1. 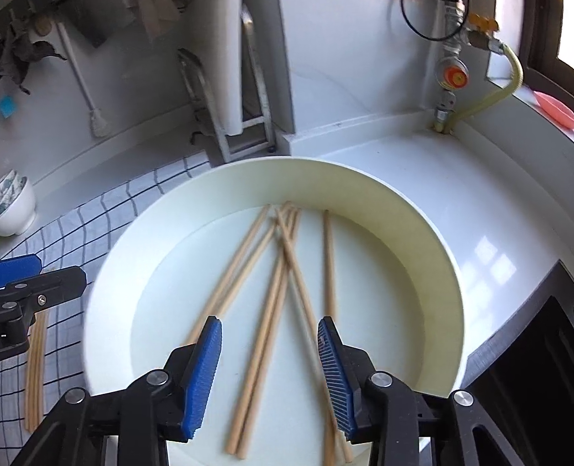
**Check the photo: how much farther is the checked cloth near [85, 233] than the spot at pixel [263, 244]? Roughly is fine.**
Subtracting the depth of the spot at pixel [263, 244] from that of the checked cloth near [85, 233] gives 78 millimetres.

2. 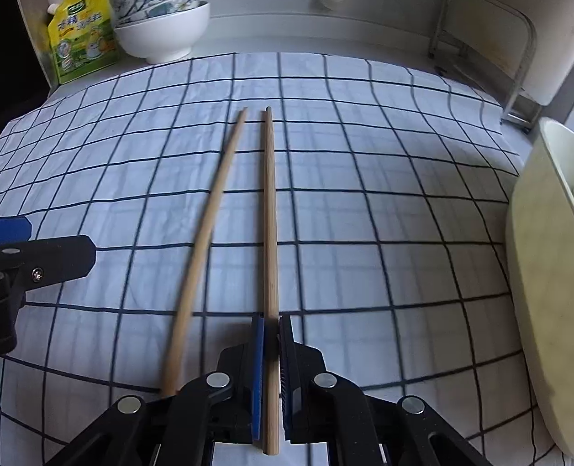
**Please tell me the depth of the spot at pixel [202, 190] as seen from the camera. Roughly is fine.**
The camera depth at the spot at pixel [202, 190] is 168 millimetres.

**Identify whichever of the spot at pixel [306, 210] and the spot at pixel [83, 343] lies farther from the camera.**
Between the spot at pixel [306, 210] and the spot at pixel [83, 343], the object deeper in the scene is the spot at pixel [306, 210].

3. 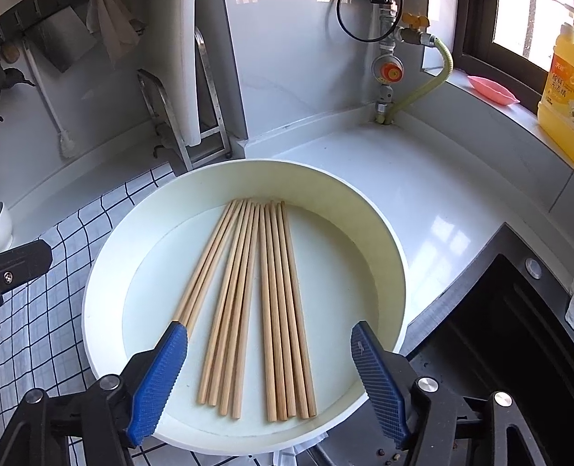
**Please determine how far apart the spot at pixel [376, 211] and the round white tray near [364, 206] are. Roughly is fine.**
Between the spot at pixel [376, 211] and the round white tray near [364, 206], the distance is 19 millimetres.

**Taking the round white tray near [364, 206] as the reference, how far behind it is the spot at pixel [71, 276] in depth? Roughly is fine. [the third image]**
The camera's distance to the spot at pixel [71, 276] is greater than its distance to the round white tray near [364, 206] by 48 millimetres.

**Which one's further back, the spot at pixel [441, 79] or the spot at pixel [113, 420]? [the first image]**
For the spot at pixel [441, 79] versus the spot at pixel [113, 420], the deeper object is the spot at pixel [441, 79].

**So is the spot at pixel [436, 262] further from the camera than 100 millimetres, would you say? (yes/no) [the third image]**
Yes.

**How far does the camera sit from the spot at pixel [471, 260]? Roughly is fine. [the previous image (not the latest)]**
The distance from the camera to the spot at pixel [471, 260] comes out to 151 millimetres.

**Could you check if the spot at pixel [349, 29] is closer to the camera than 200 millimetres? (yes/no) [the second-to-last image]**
No.

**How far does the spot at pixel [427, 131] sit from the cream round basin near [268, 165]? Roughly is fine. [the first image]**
A straight line from the cream round basin near [268, 165] to the spot at pixel [427, 131] would be 345 millimetres long.

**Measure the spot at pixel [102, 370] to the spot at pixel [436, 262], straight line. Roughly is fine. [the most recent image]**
Measured in 3D, the distance from the spot at pixel [102, 370] to the spot at pixel [436, 262] is 366 millimetres.

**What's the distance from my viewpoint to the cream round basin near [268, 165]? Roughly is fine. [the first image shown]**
Relative to the camera, the cream round basin near [268, 165] sits at a depth of 274 millimetres.

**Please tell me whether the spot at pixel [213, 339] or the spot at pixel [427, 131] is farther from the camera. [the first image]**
Seen from the camera, of the spot at pixel [213, 339] and the spot at pixel [427, 131] the further one is the spot at pixel [427, 131].

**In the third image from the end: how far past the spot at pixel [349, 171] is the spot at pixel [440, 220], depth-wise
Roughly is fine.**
The distance from the camera to the spot at pixel [440, 220] exceeds that to the spot at pixel [349, 171] by 59 millimetres.

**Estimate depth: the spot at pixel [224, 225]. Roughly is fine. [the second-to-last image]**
The z-distance from the camera to the spot at pixel [224, 225] is 156 millimetres.

